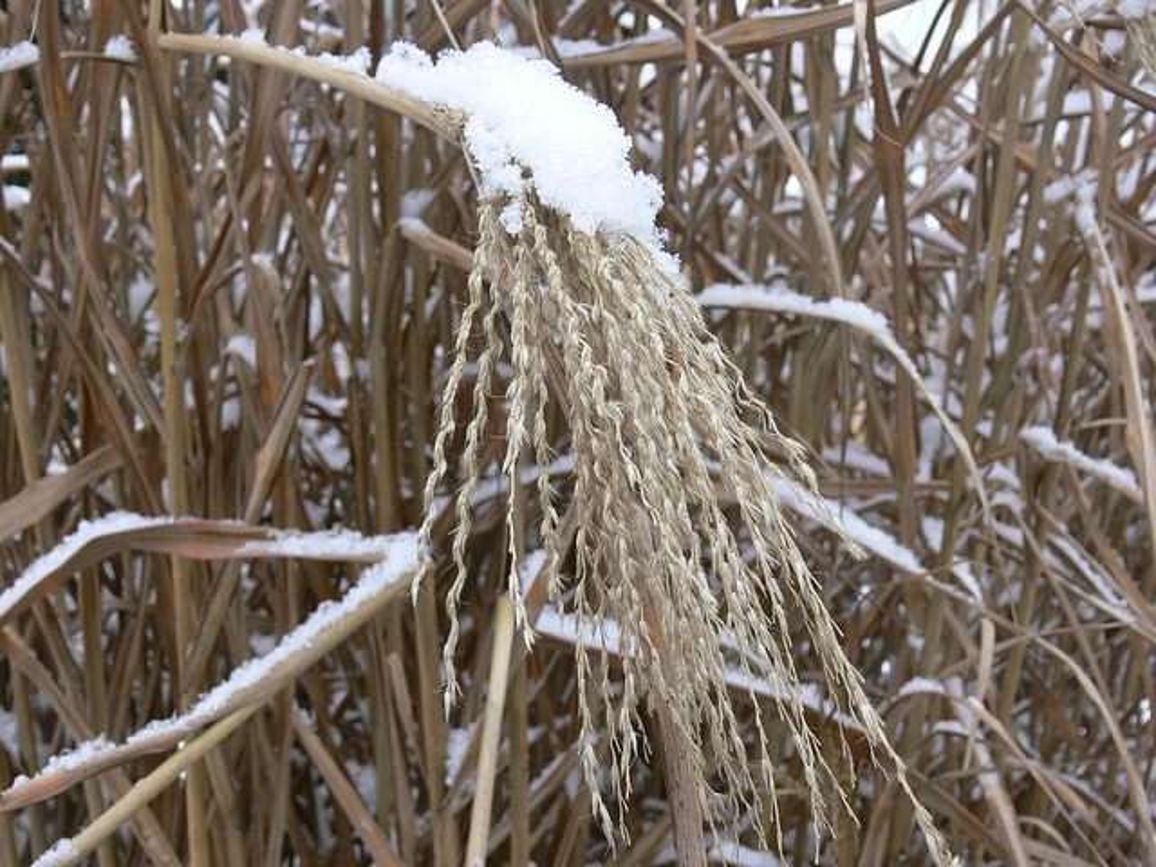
Q: From where this photo was taken, how far away is the snow cap on grass @ (x=533, y=136)?
A: 0.388 meters.
Q: So which is further, pixel (x=515, y=123) or pixel (x=179, y=531)?
A: Pixel (x=179, y=531).
Q: How far does the camera sit from pixel (x=481, y=130)?
A: 0.393 meters.
Q: distance camera pixel (x=396, y=575)
A: 0.539 meters.
Q: Tell me the distance between pixel (x=481, y=130) and the snow cap on grass @ (x=533, y=136).
A: 0.015 meters.
